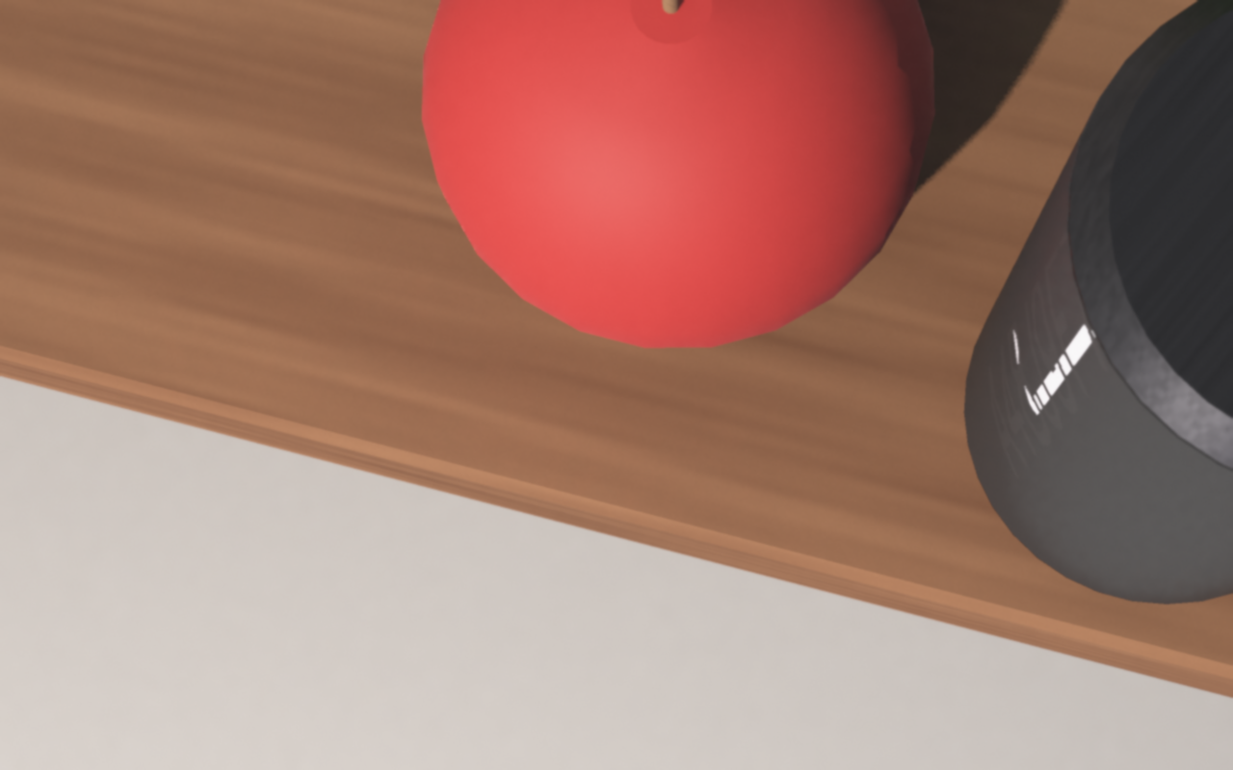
When you look at this photo, can you tell me which of the two, pixel (1051, 429) or pixel (936, 688), is positioned farther away from the camera that took it?
Pixel (936, 688)
how far away is pixel (476, 650) from pixel (721, 236)
Roughly is fine.
0.88 m
what is distance of pixel (578, 78) to the camera
Roughly is fine.
0.30 m
Give the depth of pixel (476, 650) relative to the camera. Roughly is fine.
1.16 m
I'd like the distance from the camera to pixel (721, 236). Roughly is fine.
0.31 m
From pixel (1051, 429), how far is pixel (723, 97)? Roughly is fine.
0.07 m
What's the camera's distance to pixel (779, 235)? Roughly is fine.
0.31 m
Checking: how far is pixel (723, 97) from my camera right now? Roughly is fine.
0.30 m
